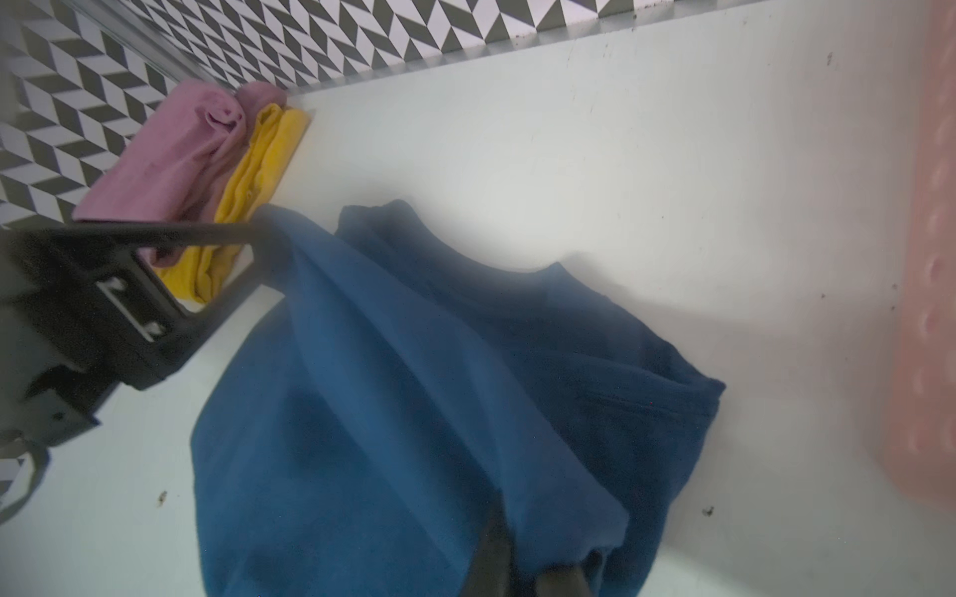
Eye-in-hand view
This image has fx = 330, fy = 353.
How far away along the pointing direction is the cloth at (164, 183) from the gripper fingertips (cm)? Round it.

26

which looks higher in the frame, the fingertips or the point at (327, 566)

The fingertips.

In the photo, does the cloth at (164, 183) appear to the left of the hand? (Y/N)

Y.

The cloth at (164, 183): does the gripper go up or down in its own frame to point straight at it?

up

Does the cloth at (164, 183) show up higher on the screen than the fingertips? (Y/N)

Y.

